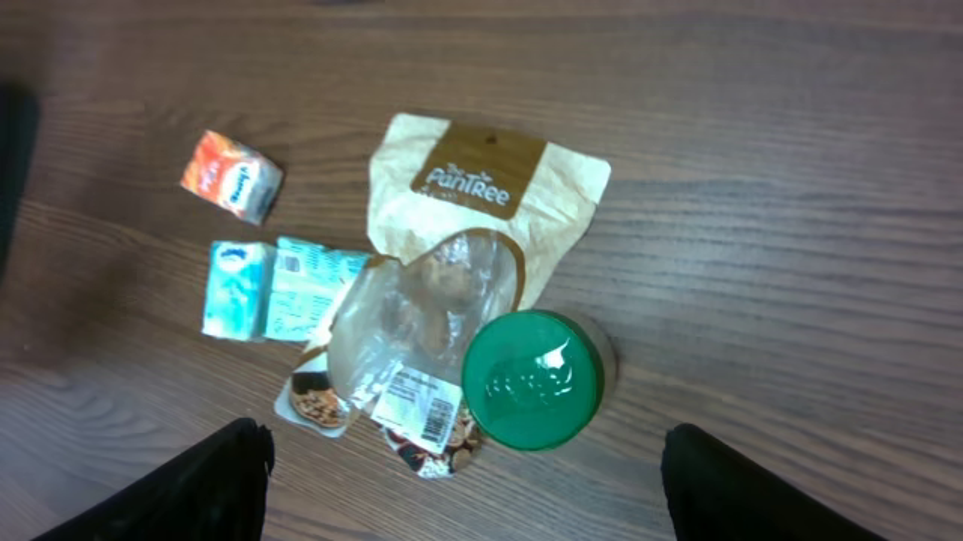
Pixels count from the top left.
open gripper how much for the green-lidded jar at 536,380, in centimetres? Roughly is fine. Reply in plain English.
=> For the green-lidded jar at 536,380, the width is 7 cm.
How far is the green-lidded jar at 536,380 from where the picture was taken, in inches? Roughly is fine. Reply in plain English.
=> The camera is separated from the green-lidded jar at 536,380 by 9 in.
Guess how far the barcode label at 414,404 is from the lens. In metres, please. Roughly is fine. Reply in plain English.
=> In camera coordinates, the barcode label at 414,404 has a depth of 0.28 m.
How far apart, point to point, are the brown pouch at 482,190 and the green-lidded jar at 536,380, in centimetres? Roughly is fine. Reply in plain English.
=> The segment joining the brown pouch at 482,190 and the green-lidded jar at 536,380 has a length of 12 cm.
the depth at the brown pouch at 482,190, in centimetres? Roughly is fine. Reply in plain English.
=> The brown pouch at 482,190 is at a depth of 30 cm.
